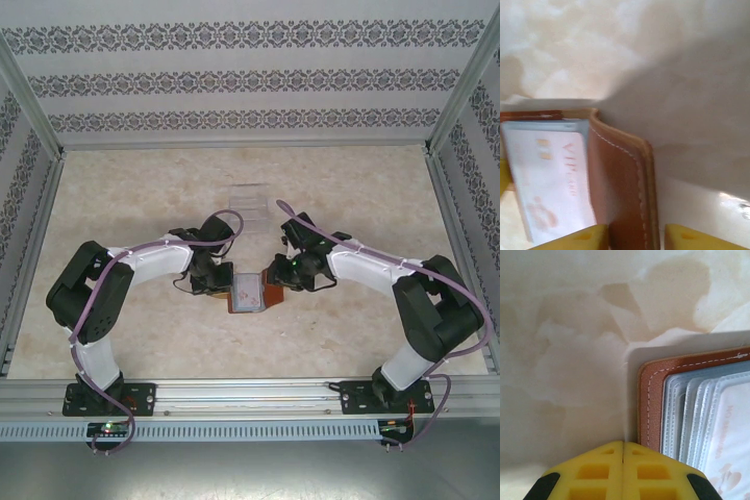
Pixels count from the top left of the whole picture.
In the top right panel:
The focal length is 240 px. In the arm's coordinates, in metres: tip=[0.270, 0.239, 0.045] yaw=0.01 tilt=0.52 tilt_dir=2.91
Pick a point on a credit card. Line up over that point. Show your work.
Credit card: pixel (551, 179)
Where the gripper would land: (636, 235)
Error right in the image ≈ -0.066 m
Error up in the image ≈ 0.001 m
Image right, in the arm's axes = (cos(yaw), sin(yaw)) = (cos(0.01), sin(0.01)) = (1.000, 0.010)
Image up, in the arm's axes = (-sin(yaw), cos(yaw)) = (-0.010, 1.000)
Move = error right × image right + error up × image up = -0.066 × (1.000, 0.010) + 0.001 × (-0.010, 1.000) = (-0.066, 0.000) m
Target = tip + move = (0.270, 0.239) + (-0.066, 0.000) = (0.204, 0.239) m
Distance to move = √((-0.066)² + 0.000²) = 0.066 m
Lined up already (within 0.02 m)? 0.066 ≥ 0.02, so no
